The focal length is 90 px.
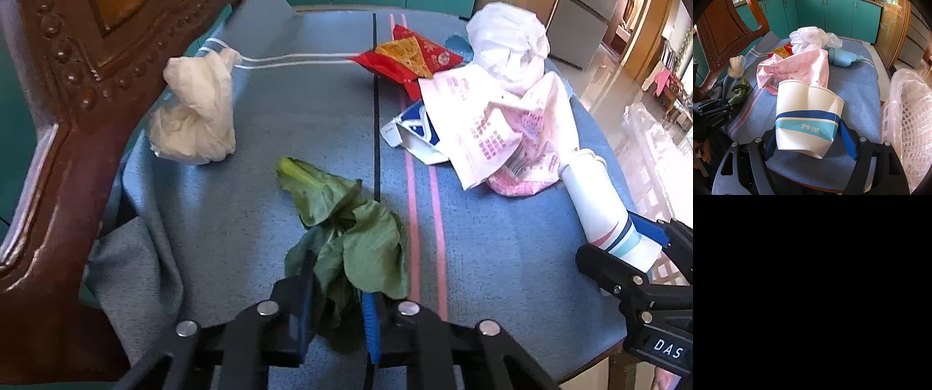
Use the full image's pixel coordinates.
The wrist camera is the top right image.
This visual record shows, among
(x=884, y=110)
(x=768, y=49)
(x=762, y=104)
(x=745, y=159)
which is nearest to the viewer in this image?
(x=745, y=159)

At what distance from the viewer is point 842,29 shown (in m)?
1.076

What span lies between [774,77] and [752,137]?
10.9 cm

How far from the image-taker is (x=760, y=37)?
292 mm

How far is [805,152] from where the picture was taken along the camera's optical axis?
7.8cm

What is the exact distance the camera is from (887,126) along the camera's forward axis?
0.094 metres

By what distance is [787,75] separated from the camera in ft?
0.462

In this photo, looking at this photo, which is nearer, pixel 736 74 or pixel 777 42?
pixel 736 74

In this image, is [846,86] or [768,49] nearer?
[846,86]

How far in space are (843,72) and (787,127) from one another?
0.500ft

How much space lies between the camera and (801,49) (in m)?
0.155

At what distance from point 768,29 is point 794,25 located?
1.085 meters

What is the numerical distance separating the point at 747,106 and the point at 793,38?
0.169 meters

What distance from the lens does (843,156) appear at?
9.6 centimetres

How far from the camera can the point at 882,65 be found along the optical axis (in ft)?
2.750

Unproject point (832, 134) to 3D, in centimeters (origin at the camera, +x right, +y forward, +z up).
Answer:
(2.2, 9.1, -4.0)

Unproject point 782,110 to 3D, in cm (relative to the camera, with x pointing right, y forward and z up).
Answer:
(-2.9, 9.0, -1.3)
